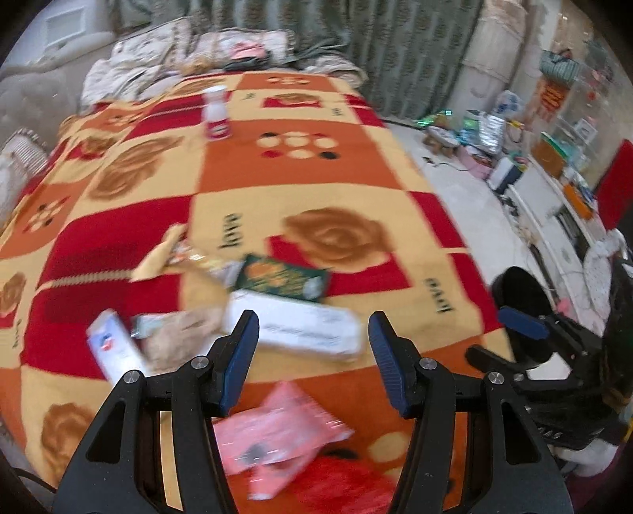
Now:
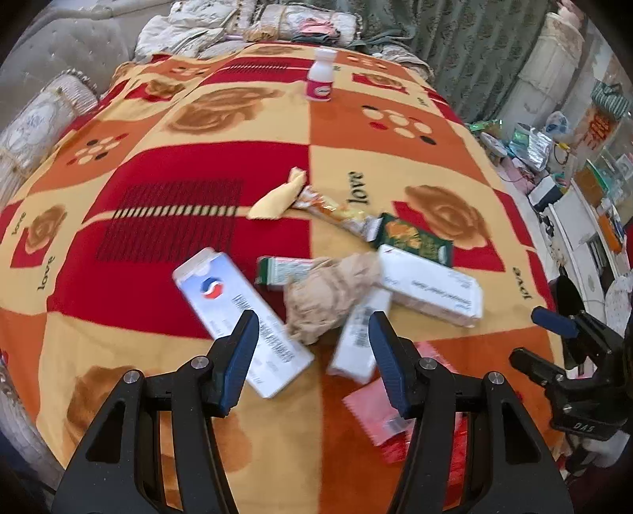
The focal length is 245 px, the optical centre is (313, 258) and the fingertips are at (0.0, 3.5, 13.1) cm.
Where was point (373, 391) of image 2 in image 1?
[227, 425]
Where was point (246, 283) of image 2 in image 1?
[126, 338]
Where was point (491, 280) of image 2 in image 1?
[387, 302]
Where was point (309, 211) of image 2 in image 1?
[181, 265]
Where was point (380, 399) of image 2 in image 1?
[231, 435]
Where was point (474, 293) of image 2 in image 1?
[345, 326]
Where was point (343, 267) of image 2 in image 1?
[176, 323]
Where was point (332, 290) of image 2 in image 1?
[169, 344]
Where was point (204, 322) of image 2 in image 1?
[103, 369]
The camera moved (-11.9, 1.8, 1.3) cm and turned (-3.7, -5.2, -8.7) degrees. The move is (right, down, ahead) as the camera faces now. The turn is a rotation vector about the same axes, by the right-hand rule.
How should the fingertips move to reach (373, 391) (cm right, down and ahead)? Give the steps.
Match in image 1: (227, 425)
Lens distortion: too large to triangulate
Depth ≈ 15.2 cm
Right of the camera ≈ 4.2 cm
Down from the camera ≈ 9.5 cm
Offset = (right, down, depth) - fingertips = (4.2, 9.5, 15.2) - (0.0, 3.5, 13.1) = (4.2, 6.0, 2.1) cm
Is that point where the fingertips would close? no
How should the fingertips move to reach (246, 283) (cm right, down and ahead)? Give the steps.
Match in image 1: (126, 338)
Lens distortion: too large to triangulate
Depth ≈ 17.9 cm
Right of the camera ≈ -5.1 cm
Down from the camera ≈ 1.9 cm
Offset = (right, down, depth) - fingertips = (-5.1, 1.9, 17.9) - (0.0, 3.5, 13.1) = (-5.1, -1.6, 4.8) cm
Is that point where the fingertips would close? no
